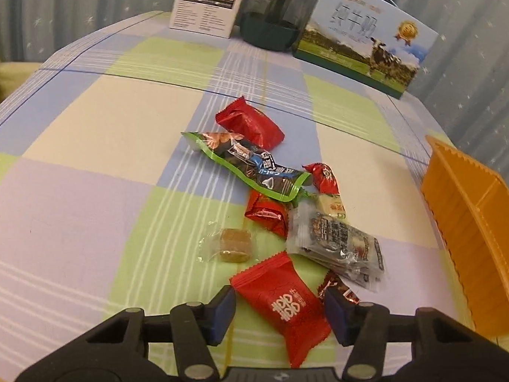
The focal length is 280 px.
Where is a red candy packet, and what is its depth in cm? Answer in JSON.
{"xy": [270, 285], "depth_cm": 16.3}
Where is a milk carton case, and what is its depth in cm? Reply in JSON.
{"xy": [355, 35], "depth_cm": 46.1}
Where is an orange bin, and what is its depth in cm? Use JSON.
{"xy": [491, 280], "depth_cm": 20.0}
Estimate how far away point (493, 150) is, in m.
0.885
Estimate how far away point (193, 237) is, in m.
0.187
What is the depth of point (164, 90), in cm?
28.4
